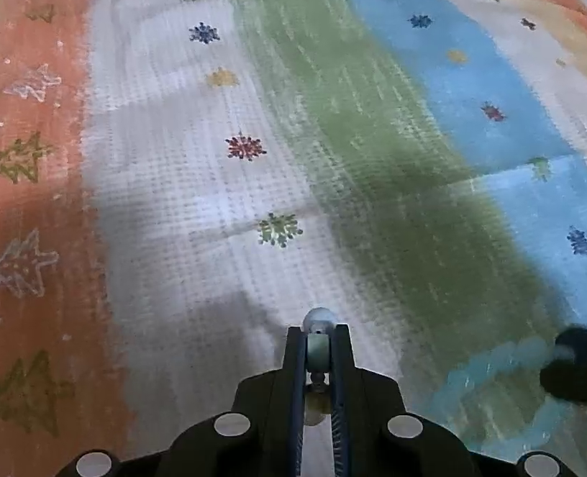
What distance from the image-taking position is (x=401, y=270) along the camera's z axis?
220 mm

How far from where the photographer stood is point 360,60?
0.307 meters

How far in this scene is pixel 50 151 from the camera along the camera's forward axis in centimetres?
22.5

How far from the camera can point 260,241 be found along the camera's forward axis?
217mm

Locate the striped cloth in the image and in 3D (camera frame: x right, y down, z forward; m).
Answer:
(381, 134), at (0.055, -0.066, 0.269)

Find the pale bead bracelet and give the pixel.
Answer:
[318,360]

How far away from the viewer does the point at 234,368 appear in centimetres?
18.4

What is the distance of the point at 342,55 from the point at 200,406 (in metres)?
0.256

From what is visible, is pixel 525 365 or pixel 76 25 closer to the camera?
pixel 525 365

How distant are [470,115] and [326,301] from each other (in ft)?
0.607

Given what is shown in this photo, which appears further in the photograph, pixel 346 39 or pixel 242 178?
pixel 346 39

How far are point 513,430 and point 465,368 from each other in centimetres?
4.2

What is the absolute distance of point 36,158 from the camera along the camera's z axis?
221 mm

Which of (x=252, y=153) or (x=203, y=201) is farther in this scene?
(x=252, y=153)

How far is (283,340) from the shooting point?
19.3 centimetres

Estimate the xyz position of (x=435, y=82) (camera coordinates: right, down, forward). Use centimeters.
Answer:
(10.6, -11.8, 30.7)

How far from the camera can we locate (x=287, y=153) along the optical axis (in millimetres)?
249

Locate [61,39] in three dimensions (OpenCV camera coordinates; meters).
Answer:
(-0.177, -0.148, 0.276)

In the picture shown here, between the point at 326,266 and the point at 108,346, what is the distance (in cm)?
11.0
